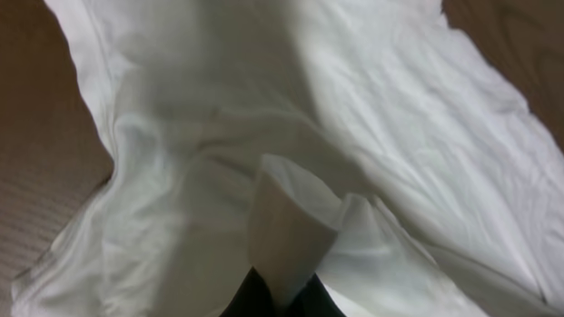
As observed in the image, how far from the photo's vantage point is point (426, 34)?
29.5cm

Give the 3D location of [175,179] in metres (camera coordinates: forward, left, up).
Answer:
(0.205, 0.074, -0.015)

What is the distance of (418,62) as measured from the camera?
0.957 ft

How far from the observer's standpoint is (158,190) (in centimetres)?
20.0

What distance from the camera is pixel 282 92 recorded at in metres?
0.235

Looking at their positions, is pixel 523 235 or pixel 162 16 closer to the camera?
pixel 162 16

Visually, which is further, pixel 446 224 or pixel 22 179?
pixel 446 224

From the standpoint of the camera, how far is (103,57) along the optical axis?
7.22 inches

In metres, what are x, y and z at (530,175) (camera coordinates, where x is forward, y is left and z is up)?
(0.378, -0.323, -0.022)

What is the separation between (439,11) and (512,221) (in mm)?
273

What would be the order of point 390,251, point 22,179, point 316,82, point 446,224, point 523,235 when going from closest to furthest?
point 22,179, point 316,82, point 390,251, point 446,224, point 523,235

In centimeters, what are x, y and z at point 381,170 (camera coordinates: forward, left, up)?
(28.0, -9.5, -1.1)

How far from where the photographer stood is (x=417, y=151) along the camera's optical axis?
297mm

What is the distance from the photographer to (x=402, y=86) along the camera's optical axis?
28.5cm

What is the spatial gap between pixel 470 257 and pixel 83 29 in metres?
0.424

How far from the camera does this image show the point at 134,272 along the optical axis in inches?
7.75

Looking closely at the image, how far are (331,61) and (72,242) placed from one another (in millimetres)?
230

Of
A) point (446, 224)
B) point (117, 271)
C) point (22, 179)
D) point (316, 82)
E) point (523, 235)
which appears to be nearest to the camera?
point (22, 179)

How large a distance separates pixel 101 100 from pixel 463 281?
400mm

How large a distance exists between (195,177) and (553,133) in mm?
479

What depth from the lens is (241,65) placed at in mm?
220

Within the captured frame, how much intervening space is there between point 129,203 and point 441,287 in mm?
308
